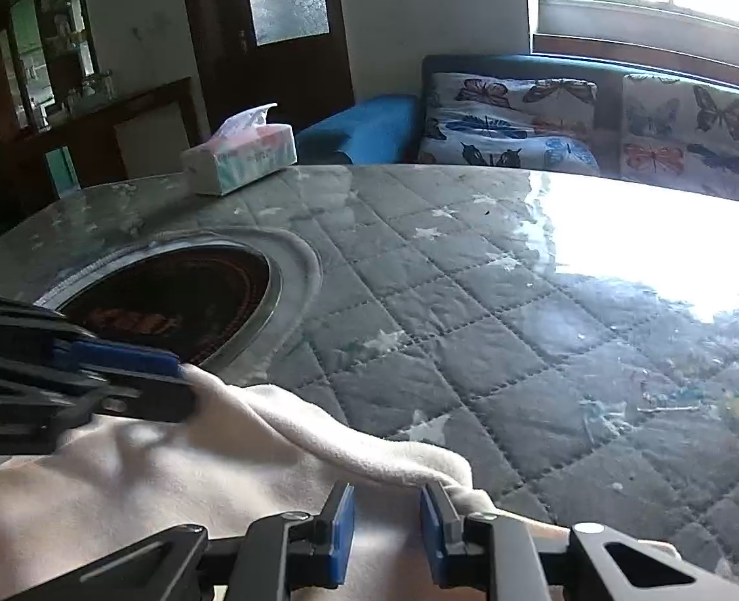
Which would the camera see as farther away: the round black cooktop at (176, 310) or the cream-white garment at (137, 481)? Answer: round black cooktop
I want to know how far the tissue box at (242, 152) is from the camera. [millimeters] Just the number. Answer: 556
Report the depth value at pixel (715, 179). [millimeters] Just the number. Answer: 1331
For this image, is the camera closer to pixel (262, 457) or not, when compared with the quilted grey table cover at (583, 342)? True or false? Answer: true
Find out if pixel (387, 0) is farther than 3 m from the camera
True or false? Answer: false
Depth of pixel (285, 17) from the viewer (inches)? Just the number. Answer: 94.8
